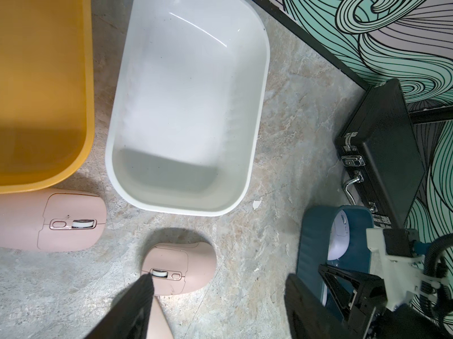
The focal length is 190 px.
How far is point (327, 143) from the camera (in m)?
0.418
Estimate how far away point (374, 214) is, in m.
0.482
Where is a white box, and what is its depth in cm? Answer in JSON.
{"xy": [185, 102], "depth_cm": 26.3}
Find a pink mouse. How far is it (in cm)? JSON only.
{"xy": [182, 267], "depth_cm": 23.8}
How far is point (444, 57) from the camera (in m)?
0.411
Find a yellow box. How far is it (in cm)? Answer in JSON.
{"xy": [20, 87], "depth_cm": 18.4}
